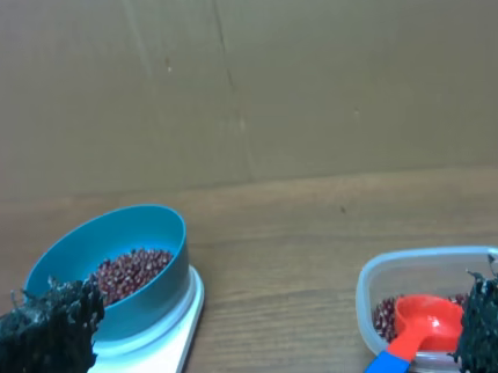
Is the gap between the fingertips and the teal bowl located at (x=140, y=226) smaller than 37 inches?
yes

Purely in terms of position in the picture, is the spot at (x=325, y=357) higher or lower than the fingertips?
lower

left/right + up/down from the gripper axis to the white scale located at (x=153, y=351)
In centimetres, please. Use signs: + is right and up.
[-13.4, -25.8]

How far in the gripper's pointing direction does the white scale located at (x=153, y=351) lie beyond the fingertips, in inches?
7.5

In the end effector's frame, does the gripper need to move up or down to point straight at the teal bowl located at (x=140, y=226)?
down

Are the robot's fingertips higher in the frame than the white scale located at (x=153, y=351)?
yes

